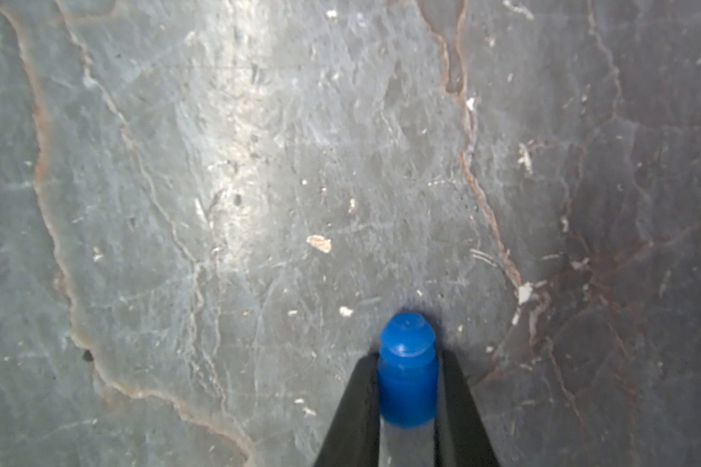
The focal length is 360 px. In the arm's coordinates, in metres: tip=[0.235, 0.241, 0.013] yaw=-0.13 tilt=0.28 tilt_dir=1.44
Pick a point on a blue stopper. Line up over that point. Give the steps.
Blue stopper: at (409, 366)
Going straight down, the gripper lands at: (401, 386)
Gap right in the picture ≈ 0.002 m
Gap up in the picture ≈ 0.010 m
Picture right, in the arm's axes = (cos(yaw), sin(yaw)) = (cos(-0.13), sin(-0.13)) = (0.992, -0.130)
Picture up, in the arm's axes = (-sin(yaw), cos(yaw)) = (0.130, 0.992)
Move = gap right · picture right + gap up · picture up = 0.002 · (0.992, -0.130) + 0.010 · (0.130, 0.992) = (0.003, 0.010) m
New position = tip + move = (0.235, 0.241) + (0.003, 0.010) = (0.238, 0.251) m
Length of the move = √(0.003² + 0.010²) = 0.010 m
Lined up to begin with (within 0.02 m)? 0.010 < 0.02, so yes
